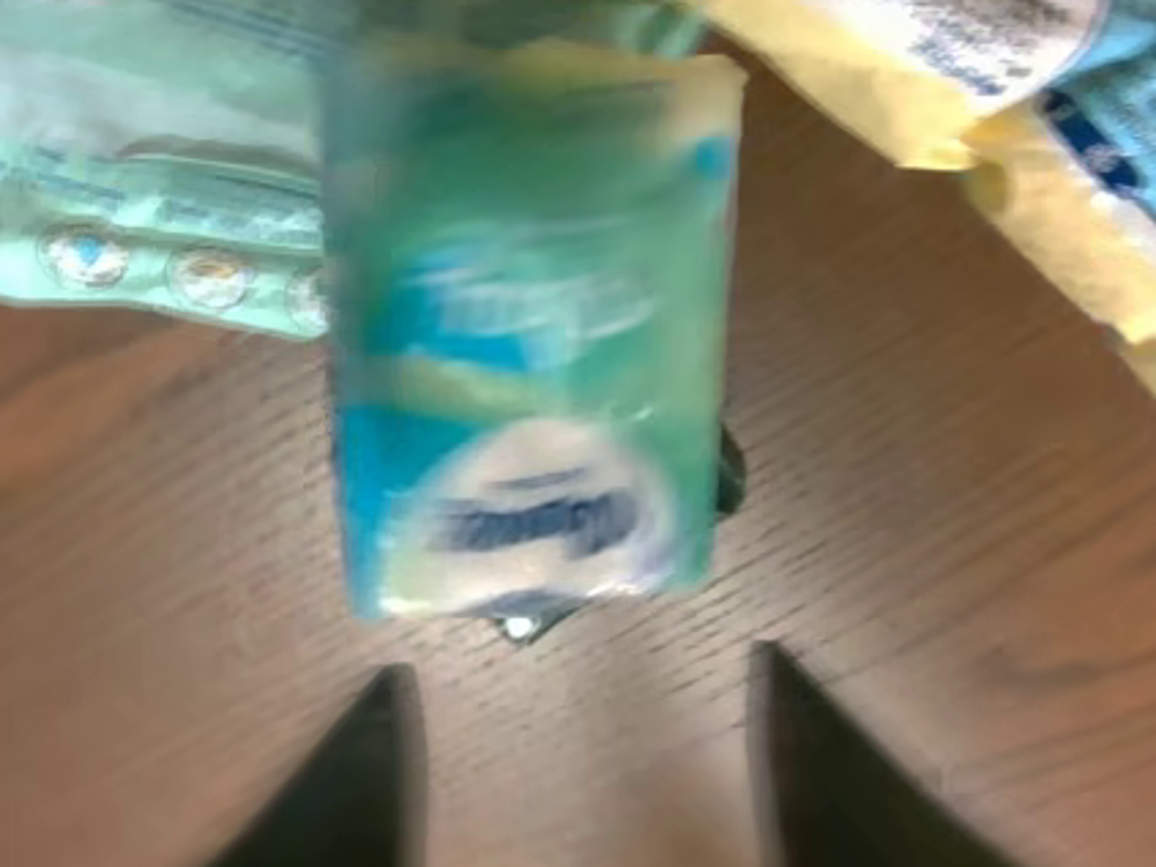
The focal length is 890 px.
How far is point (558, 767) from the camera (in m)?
0.253
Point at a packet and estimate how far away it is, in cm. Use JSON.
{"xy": [531, 162], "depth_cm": 9.5}
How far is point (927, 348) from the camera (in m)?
0.209
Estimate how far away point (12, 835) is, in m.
0.235
